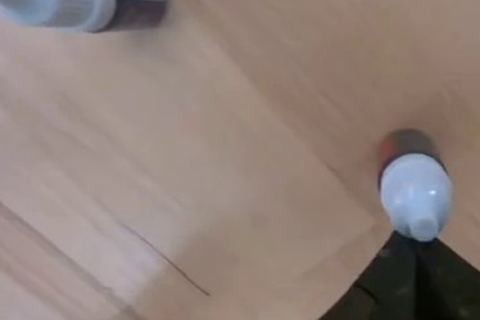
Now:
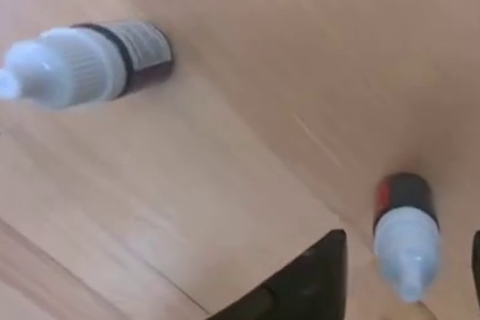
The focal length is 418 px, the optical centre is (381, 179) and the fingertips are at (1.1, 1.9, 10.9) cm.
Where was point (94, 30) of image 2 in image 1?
out of view
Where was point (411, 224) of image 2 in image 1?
[419, 167]
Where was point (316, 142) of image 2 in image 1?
[318, 96]
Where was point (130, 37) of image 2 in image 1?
out of view
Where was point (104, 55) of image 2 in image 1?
out of view
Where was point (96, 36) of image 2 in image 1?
out of view
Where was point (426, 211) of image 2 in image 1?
[433, 157]
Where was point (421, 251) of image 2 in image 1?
[433, 188]
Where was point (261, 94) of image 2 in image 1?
[261, 43]
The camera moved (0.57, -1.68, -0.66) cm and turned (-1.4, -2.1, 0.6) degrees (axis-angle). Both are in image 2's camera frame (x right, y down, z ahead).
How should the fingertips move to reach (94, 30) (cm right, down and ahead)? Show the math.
In image 1: out of view, so can't triangulate
Estimated depth ~ 10.0 cm
Right of the camera = (x - centre x) * depth / focal length = (94 - 381) * 10.0 / 418 = -6.9 cm
Down from the camera = (y - centre y) * depth / focal length = (30 - 179) * 10.0 / 418 = -3.6 cm
Offset = (right, down, depth) - fingertips = (-6.9, -3.6, 10.0) - (1.1, 1.9, 10.9) = (-8.0, -5.5, -0.9) cm
Would closing now pinch that exact spot? no
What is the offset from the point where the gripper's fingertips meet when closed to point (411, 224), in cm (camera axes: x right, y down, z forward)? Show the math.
In image 1: (419, 167)
Lens distortion: small
With the camera's turn undone = (419, 167) rotated by (1.4, 2.1, -0.6) degrees = (434, 156)
Parallax in y = 156 - 224 = -68 px
Pixels from centre = 156 - 179 = -23 px
Depth = (focal length * move down - pixels from centre * move ahead) / parallax = (418 * (-1.68) - (-23) * (-0.66)) / (-68) = (-702.24 - 15.18) / (-68) = -717.42 / (-68) = 10.6 cm
Right of the camera = (x - centre x) * depth / focal length = (411 - 381) * 10.6 / 418 = 0.8 cm
Down from the camera = (y - centre y) * depth / focal length = (224 - 179) * 10.6 / 418 = 1.1 cm
Offset = (right, down, depth) - fingertips = (0.8, 1.1, 10.6) - (1.1, 1.9, 10.9) = (-0.3, -0.8, -0.3) cm
Would closing now pinch that exact spot? yes
